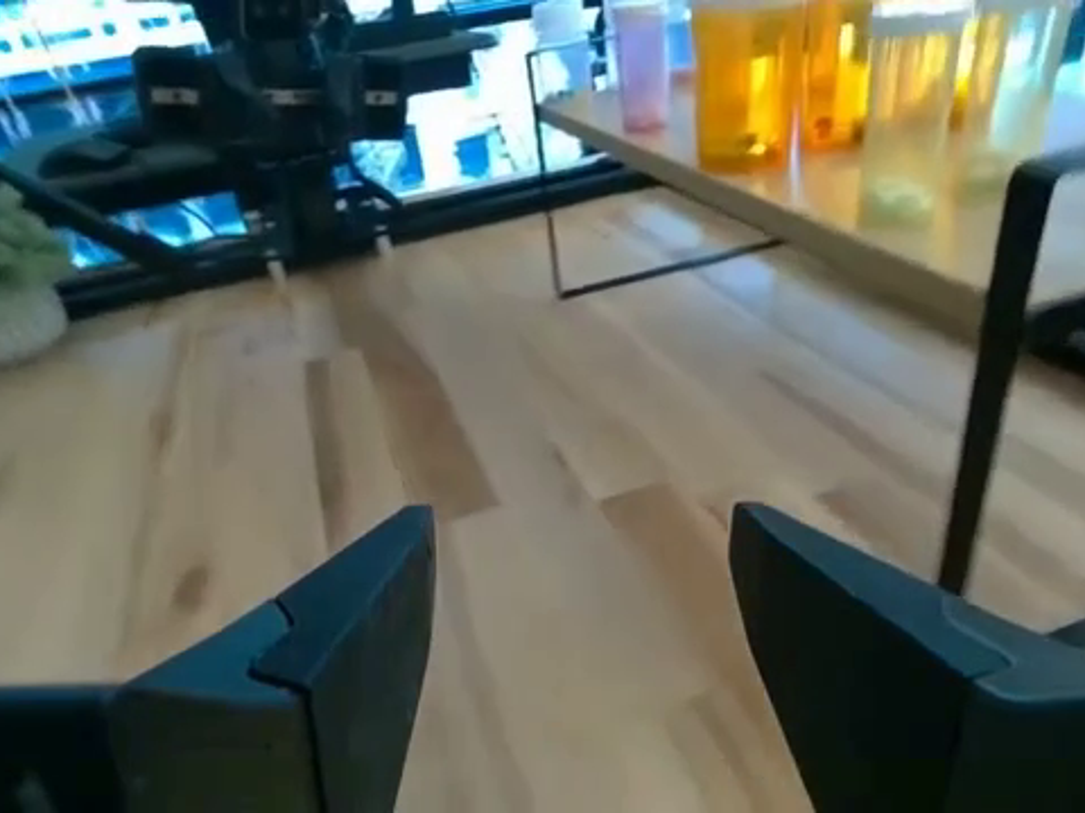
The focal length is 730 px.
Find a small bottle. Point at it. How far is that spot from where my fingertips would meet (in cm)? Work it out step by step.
Where the fingertips would meet: at (595, 534), depth ≈ 10.9 cm
Small bottle: at (749, 32), depth ≈ 27.5 cm
Forward = object depth − fingertip depth = 27.5 − 10.9 = 16.6 cm
Right of the fingertips ≈ 7.5 cm
Down from the fingertips ≈ -16.2 cm
Distance = √(forward² + right² + down²) = √(16.6² + 7.5² + (-16.2)²) = 24.4 cm
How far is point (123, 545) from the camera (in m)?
0.381
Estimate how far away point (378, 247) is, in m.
0.737
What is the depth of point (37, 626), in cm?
33.6
